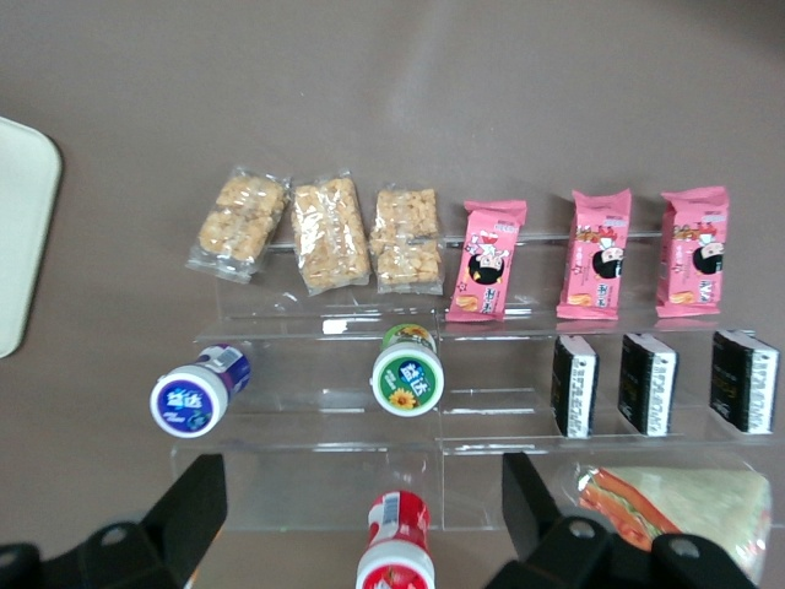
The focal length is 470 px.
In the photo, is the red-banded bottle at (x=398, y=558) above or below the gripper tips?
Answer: below
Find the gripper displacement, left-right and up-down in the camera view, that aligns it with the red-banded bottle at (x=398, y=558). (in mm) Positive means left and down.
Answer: (-9, 146)
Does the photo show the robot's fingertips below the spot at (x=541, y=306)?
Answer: yes
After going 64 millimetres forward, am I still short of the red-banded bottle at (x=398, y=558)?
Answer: yes
